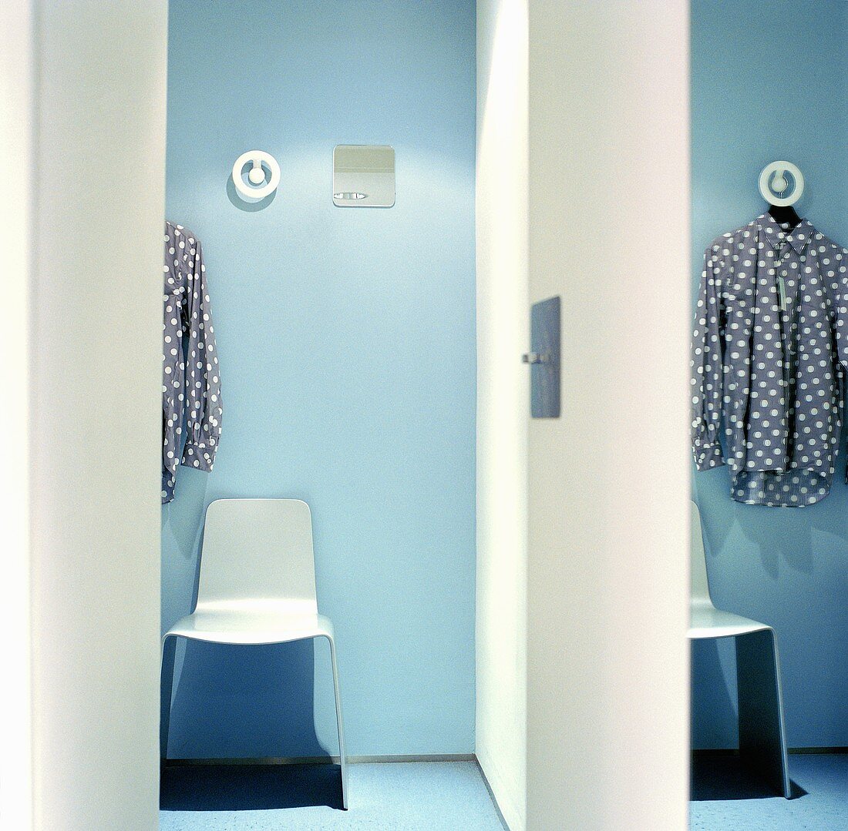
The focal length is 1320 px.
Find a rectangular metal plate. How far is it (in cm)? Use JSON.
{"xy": [550, 359], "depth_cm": 208.4}
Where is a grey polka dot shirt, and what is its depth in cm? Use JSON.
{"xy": [187, 362], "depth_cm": 331.3}
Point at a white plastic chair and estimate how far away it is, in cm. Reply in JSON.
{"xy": [256, 588], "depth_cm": 333.5}
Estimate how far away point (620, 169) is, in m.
1.997
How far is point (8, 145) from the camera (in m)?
2.010
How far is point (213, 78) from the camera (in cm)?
338.8
